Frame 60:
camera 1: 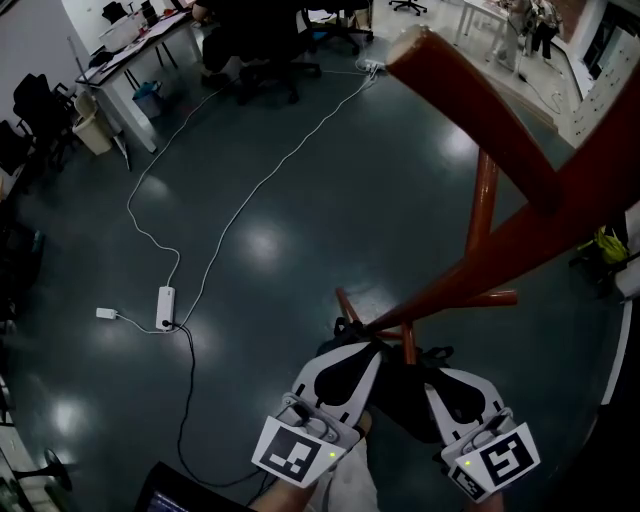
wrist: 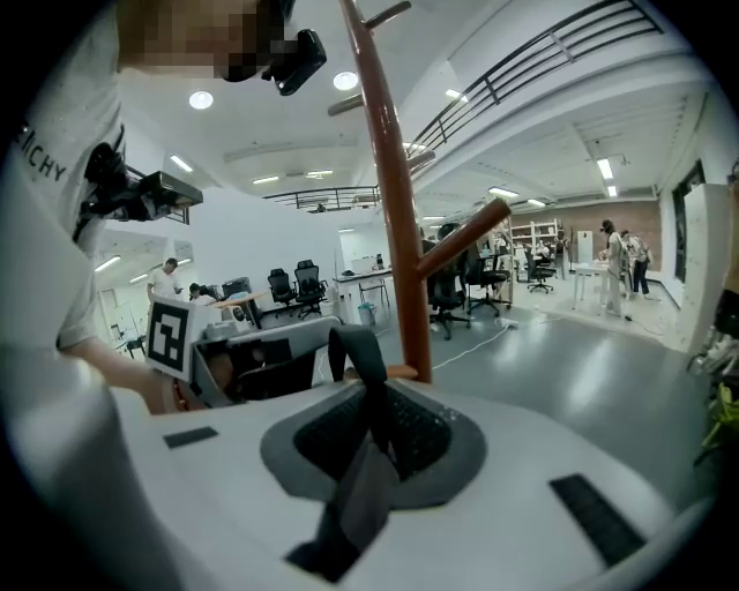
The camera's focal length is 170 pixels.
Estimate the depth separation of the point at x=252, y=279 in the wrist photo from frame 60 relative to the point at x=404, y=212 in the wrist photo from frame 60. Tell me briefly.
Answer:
Approximately 3.61 m.
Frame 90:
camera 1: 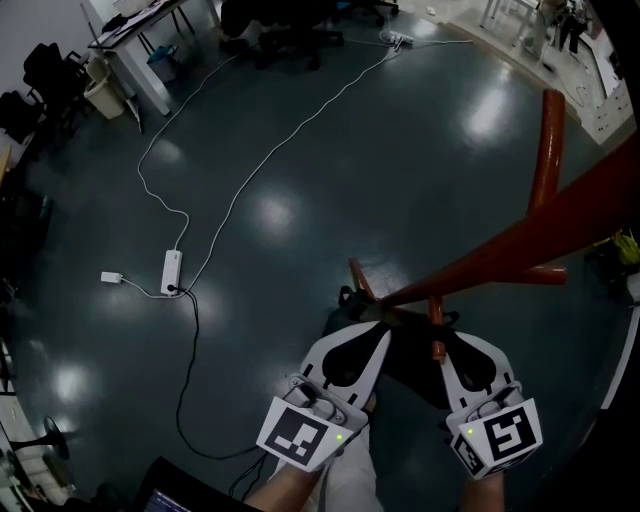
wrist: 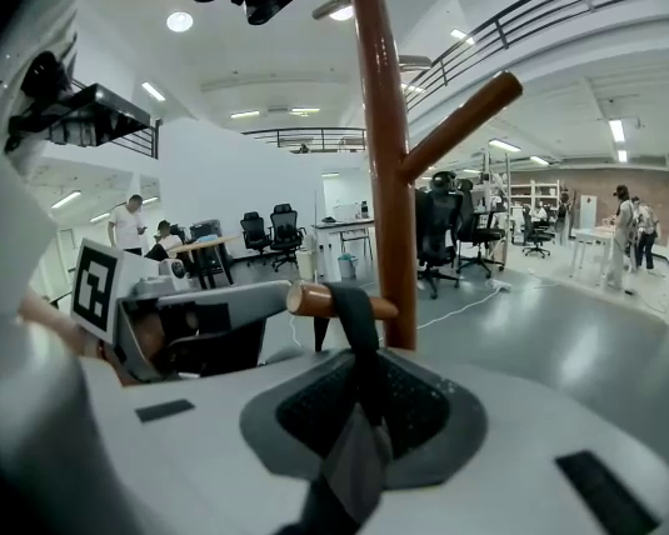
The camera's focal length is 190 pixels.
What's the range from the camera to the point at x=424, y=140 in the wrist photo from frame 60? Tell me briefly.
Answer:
3.22 m from the camera.
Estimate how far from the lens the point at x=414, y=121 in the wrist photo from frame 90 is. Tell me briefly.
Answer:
About 2.98 m from the camera.
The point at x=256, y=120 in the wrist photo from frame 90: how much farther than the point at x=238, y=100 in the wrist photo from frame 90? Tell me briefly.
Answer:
Close to 1.00 m.
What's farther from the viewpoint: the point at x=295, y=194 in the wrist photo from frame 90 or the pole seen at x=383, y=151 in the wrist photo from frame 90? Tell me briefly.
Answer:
the point at x=295, y=194 in the wrist photo from frame 90
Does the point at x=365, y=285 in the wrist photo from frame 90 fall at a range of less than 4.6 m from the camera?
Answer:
Yes.
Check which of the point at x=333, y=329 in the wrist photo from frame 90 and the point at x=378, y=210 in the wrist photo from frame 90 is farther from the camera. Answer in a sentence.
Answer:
The farther one is the point at x=333, y=329 in the wrist photo from frame 90.
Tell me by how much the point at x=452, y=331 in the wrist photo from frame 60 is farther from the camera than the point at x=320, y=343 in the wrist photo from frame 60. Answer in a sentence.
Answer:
That's about 1.74 m.
